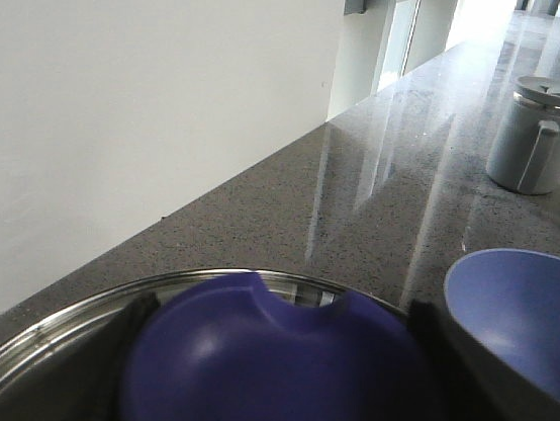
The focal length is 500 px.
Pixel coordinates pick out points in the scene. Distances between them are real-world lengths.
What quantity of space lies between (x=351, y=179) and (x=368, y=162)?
0.189ft

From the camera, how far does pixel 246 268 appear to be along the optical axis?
16.32 inches

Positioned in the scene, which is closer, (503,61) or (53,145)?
(53,145)

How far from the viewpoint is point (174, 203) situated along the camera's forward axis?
480mm

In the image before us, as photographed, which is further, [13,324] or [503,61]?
[503,61]

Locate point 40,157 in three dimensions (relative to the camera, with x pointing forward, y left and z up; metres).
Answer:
(0.332, 0.157, 0.035)

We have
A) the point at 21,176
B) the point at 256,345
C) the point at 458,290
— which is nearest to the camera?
the point at 256,345

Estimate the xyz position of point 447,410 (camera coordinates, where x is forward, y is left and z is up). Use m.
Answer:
(0.085, -0.028, -0.033)

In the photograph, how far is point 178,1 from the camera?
15.02 inches

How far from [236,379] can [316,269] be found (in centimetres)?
34.9

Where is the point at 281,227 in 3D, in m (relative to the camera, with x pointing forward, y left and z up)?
(0.483, -0.001, -0.016)

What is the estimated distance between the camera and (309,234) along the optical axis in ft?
1.574

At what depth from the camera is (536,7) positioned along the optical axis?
2029 mm

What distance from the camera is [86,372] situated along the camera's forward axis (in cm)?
7.8

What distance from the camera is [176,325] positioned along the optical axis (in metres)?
0.093

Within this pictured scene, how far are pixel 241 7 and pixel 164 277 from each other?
0.326m

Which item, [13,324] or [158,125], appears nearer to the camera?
[13,324]

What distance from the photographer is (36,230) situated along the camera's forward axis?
13.89 inches

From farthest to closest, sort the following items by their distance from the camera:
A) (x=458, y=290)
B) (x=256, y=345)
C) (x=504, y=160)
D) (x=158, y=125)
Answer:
(x=504, y=160) > (x=158, y=125) > (x=458, y=290) > (x=256, y=345)

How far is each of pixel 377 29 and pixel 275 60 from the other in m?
1.088

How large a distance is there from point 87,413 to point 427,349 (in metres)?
0.059

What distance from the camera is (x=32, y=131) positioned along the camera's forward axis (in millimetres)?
319

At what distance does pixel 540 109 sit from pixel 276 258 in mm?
350
